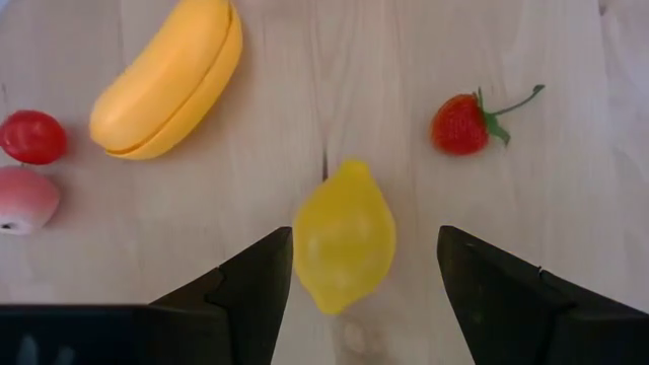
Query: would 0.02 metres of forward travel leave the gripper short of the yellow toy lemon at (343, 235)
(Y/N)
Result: N
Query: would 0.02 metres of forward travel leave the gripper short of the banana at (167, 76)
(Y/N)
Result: Y
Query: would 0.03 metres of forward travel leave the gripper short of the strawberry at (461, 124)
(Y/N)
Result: Y
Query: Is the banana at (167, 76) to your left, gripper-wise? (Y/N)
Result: Y
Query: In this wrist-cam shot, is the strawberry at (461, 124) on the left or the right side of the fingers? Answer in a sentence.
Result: To line up with the strawberry at (461, 124), the gripper must shift right.
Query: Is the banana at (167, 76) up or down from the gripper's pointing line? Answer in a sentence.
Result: In gripper coordinates, the vertical direction toward the banana at (167, 76) is up.
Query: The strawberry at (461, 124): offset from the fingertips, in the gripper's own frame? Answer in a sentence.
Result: In the gripper's frame, the offset from the fingertips to the strawberry at (461, 124) is 0.047 metres to the right, 0.032 metres up and 0.045 metres forward.
